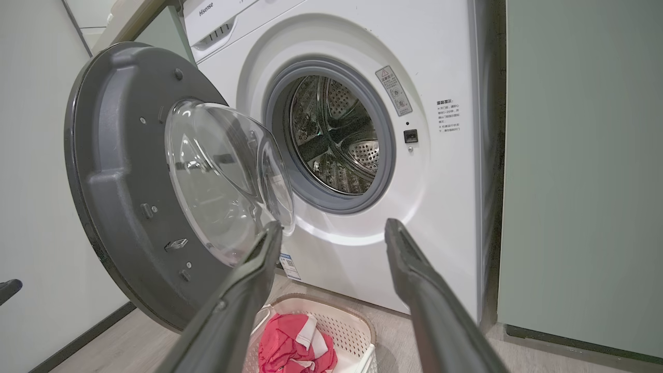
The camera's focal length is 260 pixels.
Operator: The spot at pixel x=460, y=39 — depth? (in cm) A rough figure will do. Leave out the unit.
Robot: 32
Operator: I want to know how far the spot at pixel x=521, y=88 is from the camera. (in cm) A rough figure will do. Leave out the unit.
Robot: 32
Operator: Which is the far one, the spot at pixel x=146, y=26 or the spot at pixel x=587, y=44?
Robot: spot at pixel x=146, y=26
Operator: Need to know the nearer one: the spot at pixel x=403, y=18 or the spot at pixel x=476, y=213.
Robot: spot at pixel x=403, y=18
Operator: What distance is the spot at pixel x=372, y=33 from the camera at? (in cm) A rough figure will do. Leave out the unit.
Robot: 37
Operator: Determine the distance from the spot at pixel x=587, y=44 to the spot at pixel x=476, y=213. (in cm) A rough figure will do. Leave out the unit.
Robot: 26
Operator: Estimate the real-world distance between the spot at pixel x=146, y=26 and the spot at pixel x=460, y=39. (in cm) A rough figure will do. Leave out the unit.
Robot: 81
